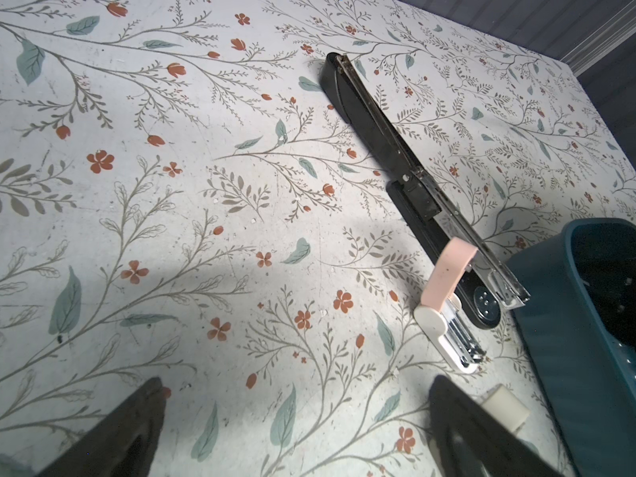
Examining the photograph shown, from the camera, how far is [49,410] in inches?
4.85

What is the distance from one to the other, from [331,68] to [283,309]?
224 mm

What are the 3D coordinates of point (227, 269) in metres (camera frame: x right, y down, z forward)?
(-0.064, 0.020, 0.183)

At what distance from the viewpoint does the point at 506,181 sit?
363 mm

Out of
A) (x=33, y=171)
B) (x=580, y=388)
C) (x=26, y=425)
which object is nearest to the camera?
(x=26, y=425)

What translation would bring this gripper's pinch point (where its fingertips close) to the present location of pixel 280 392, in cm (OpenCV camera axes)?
(-1.6, 4.1, 7.6)

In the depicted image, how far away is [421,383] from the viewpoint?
0.212 m

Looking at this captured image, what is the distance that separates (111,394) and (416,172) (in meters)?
0.273

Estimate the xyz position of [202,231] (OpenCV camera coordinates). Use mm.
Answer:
(-83, -5, 185)

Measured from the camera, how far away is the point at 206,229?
187 millimetres

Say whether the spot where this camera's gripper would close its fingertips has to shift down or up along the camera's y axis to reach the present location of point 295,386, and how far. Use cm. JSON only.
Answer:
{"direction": "down", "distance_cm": 3.9}

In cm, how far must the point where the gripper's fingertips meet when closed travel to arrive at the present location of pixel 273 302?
9.8

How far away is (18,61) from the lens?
6.87 inches

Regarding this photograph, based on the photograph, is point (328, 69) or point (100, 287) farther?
point (328, 69)

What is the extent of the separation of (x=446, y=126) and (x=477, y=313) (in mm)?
224

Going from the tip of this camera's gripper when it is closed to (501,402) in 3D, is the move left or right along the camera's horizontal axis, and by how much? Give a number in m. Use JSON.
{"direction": "right", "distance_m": 0.105}

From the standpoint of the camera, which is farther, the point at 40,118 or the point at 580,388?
the point at 580,388

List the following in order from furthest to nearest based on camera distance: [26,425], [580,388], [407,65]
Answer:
[407,65] → [580,388] → [26,425]

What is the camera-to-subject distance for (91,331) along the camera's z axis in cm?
14.1

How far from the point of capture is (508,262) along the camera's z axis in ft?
0.964

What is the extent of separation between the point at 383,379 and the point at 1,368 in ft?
0.732

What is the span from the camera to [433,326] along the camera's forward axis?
0.722ft

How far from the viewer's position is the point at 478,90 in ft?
1.402

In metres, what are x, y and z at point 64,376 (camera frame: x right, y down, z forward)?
(-0.133, 0.068, 0.130)

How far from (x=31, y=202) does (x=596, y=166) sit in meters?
0.721

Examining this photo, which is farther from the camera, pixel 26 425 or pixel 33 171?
pixel 33 171

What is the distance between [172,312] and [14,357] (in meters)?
0.075
